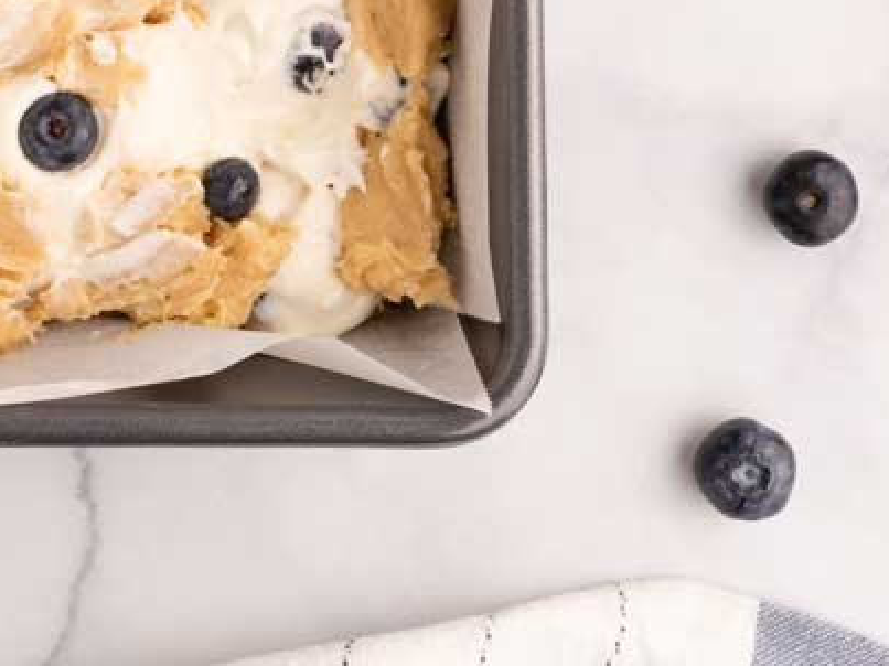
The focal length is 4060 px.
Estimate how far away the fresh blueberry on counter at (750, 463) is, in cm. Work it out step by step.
Edges: (691, 467), (797, 467)
Physical span ≈ 2.1 cm
Span in the image = 797 - 691 = 106 px
Distance from the camera = focal length · physical span / span in the image = 4060 · 2.1 / 106 = 80.4 cm
